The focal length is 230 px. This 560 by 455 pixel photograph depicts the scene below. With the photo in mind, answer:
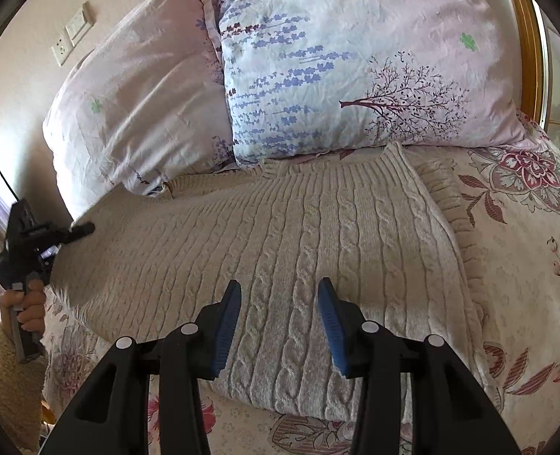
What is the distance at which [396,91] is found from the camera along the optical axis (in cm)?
17.6

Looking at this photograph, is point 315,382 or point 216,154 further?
point 216,154

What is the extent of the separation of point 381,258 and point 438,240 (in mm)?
42

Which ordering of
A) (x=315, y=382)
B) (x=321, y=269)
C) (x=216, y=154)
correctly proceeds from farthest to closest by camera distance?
(x=216, y=154)
(x=321, y=269)
(x=315, y=382)

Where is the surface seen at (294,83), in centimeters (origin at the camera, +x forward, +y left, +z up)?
(21.0, -1.5, 15.5)

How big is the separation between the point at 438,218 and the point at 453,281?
0.154ft

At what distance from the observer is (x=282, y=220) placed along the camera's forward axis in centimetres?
18.5

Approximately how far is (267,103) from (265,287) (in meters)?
0.200

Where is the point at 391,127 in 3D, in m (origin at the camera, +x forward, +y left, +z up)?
(0.203, -0.118, 0.106)

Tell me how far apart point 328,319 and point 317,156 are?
208 millimetres

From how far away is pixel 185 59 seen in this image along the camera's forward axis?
23.4cm

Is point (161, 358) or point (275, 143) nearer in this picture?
point (161, 358)

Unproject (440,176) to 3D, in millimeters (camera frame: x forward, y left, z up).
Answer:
(161, -142, 45)

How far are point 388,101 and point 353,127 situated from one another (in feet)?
0.163

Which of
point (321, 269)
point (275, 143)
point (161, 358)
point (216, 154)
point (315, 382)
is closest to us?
point (161, 358)

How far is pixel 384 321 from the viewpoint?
10.7 centimetres

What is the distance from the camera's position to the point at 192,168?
1.049 ft

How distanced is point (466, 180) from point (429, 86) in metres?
0.103

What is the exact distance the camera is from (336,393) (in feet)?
0.295

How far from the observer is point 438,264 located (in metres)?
0.113

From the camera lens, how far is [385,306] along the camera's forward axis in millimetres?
112

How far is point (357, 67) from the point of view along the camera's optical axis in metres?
0.177

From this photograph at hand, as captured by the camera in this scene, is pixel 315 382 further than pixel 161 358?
Yes
